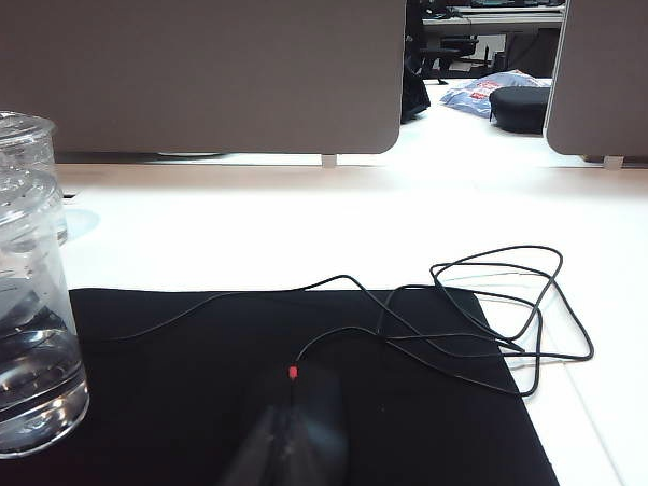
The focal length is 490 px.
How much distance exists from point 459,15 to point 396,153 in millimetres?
3395

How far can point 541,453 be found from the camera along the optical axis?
0.275m

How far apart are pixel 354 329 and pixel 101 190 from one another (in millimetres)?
451

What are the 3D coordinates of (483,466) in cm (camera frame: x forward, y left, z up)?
(26.7, -8.7, -12.1)

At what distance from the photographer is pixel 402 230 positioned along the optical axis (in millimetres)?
535

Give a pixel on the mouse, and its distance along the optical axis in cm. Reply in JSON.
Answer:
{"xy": [309, 414], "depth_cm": 26.8}

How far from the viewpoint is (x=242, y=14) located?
0.634 metres

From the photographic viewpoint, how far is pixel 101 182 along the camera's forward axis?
68.7 cm

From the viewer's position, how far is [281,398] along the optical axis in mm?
283

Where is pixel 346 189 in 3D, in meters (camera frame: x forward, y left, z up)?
(0.648, -0.029, 0.072)

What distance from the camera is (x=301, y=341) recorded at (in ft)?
1.194

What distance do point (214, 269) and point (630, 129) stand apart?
0.592 m

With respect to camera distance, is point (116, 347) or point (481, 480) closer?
point (481, 480)

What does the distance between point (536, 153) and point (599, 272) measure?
370 millimetres

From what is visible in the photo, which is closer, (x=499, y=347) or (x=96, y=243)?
(x=499, y=347)

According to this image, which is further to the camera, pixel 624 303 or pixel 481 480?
pixel 624 303

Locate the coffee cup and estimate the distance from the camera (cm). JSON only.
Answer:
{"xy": [17, 325], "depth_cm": 25.6}

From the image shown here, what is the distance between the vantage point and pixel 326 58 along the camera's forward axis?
25.70 inches

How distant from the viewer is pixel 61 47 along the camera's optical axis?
67.3 centimetres
